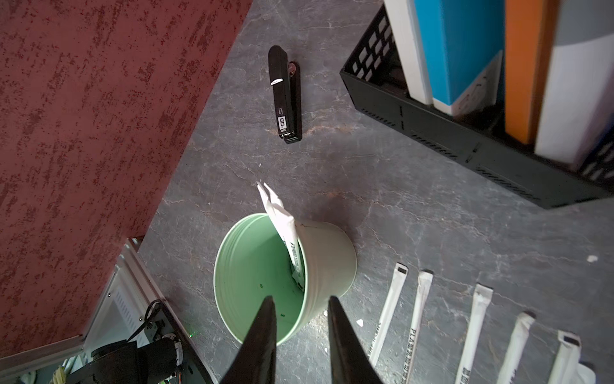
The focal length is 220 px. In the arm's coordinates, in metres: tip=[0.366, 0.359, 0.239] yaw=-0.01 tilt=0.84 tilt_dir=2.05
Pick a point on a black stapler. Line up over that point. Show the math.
Black stapler: at (284, 72)
Where the gripper would land: (381, 269)
Offset right in the image ≈ -0.124 m
Offset up in the image ≈ 0.290 m
Image right, in the arm's axes = (cos(yaw), sin(yaw)) = (cos(-0.01), sin(-0.01)) = (1.000, -0.010)
Image up, in the arm's axes = (-sin(yaw), cos(yaw)) = (0.010, 1.000)
Move = offset right × image right + offset up × image up = -0.124 × (1.000, -0.010) + 0.290 × (0.010, 1.000) = (-0.121, 0.291) m
Target = tip + move = (0.366, 0.359) + (-0.121, 0.291) = (0.245, 0.650) m
Distance to move = √((-0.121)² + 0.291²) = 0.315 m
Lined up to begin with (within 0.02 m)? 0.315 ≥ 0.02, so no
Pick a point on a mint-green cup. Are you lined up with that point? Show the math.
Mint-green cup: at (252, 272)
Where the gripper would land: (381, 269)
Offset right in the image ≈ -0.128 m
Offset up in the image ≈ -0.002 m
Image right, in the arm's axes = (cos(yaw), sin(yaw)) = (cos(-0.01), sin(-0.01)) = (1.000, -0.010)
Image up, in the arm's axes = (-sin(yaw), cos(yaw)) = (0.010, 1.000)
Move = offset right × image right + offset up × image up = -0.128 × (1.000, -0.010) + (-0.002) × (0.010, 1.000) = (-0.128, -0.001) m
Target = tip + move = (0.366, 0.359) + (-0.128, -0.001) = (0.238, 0.358) m
Distance to move = √((-0.128)² + (-0.001)²) = 0.128 m
Lined up (within 0.02 m)? 0.128 ≥ 0.02, so no
